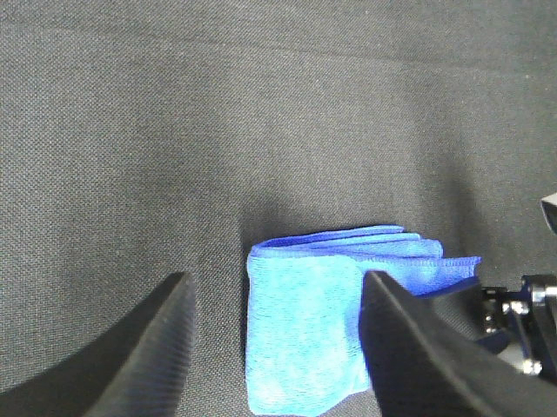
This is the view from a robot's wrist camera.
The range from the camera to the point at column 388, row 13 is 0.350 m.
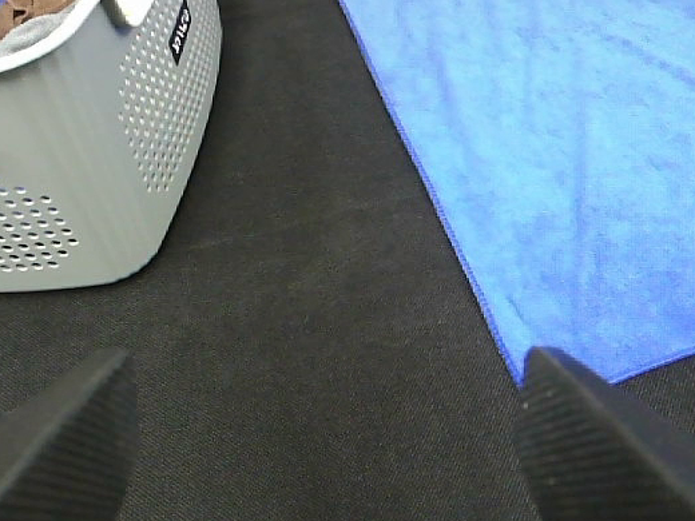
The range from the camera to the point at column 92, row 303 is 0.436 m.
